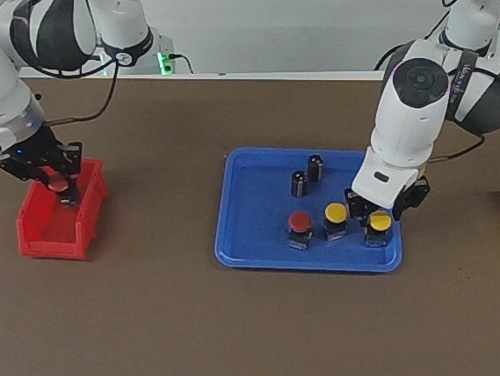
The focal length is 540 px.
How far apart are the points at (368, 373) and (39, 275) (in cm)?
59.1
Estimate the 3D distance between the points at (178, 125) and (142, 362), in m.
0.506
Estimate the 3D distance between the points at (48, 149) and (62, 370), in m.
0.351
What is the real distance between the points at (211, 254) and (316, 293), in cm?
20.2
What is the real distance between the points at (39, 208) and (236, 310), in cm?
40.8
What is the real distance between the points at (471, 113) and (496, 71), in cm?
6.2
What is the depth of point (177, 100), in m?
1.204
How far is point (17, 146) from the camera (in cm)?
81.3
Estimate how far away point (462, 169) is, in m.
1.102
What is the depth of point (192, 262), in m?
0.971
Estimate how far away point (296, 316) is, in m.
0.917
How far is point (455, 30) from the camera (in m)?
1.270
